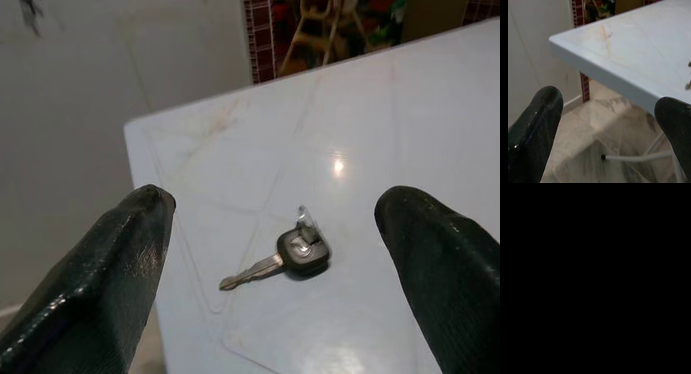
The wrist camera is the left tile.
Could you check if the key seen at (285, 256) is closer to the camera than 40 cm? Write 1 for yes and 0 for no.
1
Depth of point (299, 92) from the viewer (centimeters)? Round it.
That's 51 cm.
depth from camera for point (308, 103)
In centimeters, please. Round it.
Close to 48 cm.
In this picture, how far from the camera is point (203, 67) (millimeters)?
893 mm, roughly.
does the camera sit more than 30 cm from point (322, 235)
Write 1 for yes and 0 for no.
0
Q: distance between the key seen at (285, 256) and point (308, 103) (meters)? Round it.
Somewhere around 0.30 m.
